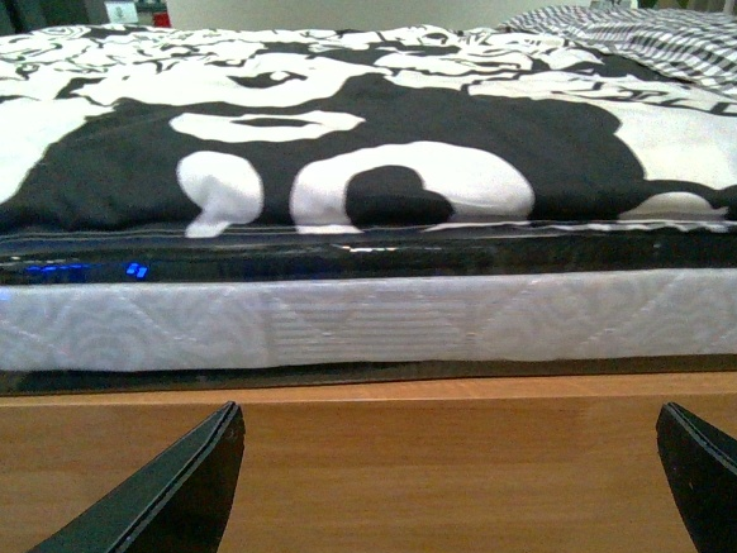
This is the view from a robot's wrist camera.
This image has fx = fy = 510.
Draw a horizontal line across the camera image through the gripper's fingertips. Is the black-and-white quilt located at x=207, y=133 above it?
yes
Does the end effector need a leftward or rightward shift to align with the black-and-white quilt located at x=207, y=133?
left
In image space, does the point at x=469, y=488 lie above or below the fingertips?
below
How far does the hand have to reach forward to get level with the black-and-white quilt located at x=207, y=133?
226 millimeters
